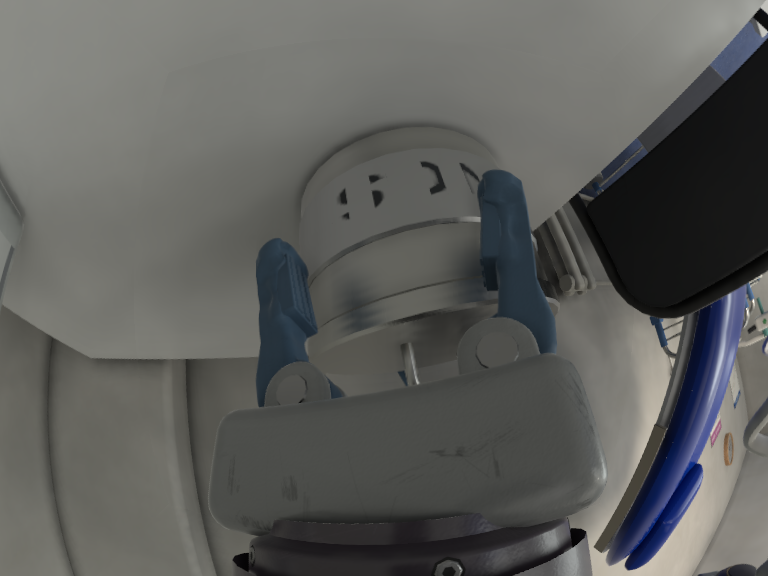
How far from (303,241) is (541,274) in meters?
0.124

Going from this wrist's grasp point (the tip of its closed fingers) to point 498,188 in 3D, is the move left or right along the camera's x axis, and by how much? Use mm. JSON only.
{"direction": "right", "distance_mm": 37}

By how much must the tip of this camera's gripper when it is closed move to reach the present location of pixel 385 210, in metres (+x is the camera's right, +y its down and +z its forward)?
(0.000, -0.008, 0.011)

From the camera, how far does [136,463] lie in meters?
0.395

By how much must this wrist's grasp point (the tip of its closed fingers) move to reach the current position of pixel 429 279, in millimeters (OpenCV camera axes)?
(17, 21, -2)

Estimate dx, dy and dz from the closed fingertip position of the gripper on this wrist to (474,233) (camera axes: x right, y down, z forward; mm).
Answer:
(37, 2, 6)

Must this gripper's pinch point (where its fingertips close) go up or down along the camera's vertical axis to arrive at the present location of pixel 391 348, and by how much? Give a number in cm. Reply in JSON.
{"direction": "down", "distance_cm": 5.4}

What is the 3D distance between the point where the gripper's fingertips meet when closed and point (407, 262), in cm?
1.7

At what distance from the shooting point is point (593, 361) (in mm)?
1049

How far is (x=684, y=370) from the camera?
13.85 inches

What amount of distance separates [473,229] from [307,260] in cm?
8.3

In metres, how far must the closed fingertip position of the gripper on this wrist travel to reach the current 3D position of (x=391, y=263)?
0.016

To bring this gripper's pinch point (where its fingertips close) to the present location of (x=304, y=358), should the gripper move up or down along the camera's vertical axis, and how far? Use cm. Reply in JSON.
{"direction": "down", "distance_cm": 4.6}

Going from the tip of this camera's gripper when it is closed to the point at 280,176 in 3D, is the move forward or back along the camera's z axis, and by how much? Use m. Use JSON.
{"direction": "forward", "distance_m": 0.051}

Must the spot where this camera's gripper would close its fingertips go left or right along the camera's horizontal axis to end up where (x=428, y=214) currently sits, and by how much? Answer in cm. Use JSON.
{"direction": "right", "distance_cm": 1.8}

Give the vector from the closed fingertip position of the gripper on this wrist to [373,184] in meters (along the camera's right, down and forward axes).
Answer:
(-0.005, -0.022, 0.018)

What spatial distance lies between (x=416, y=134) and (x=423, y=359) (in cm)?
13.7

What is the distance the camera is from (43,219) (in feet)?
0.425

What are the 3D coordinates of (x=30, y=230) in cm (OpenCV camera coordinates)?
(-26.8, -4.4, 13.1)

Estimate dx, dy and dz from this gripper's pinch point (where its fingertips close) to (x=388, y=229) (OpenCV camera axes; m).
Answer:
(0.002, 0.001, 0.007)
